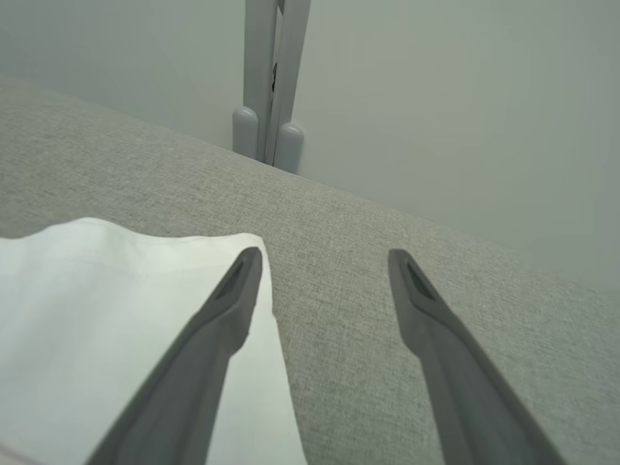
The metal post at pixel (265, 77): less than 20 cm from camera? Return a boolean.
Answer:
False
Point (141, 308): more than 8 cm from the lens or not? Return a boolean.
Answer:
True
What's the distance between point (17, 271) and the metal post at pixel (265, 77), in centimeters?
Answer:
Around 39.5 cm.
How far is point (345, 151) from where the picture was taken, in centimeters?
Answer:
About 48.4 cm from the camera.
